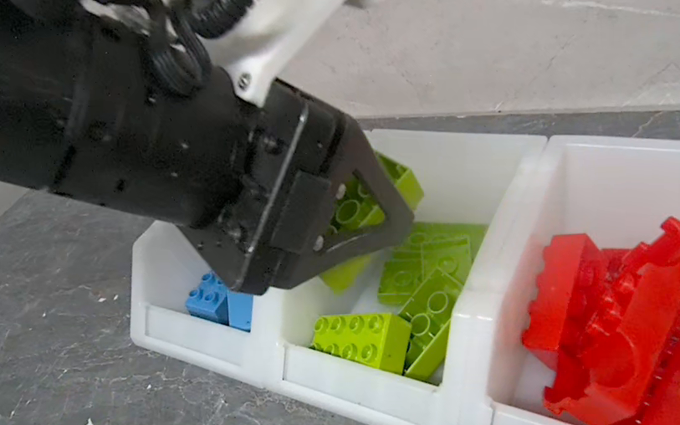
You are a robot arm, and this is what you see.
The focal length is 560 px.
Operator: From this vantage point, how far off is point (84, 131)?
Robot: Approximately 163 millimeters.
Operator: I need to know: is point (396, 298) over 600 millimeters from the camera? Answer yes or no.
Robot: No.
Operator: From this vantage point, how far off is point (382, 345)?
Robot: 302 millimeters.
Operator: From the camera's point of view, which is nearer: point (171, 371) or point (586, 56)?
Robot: Point (171, 371) is in front.
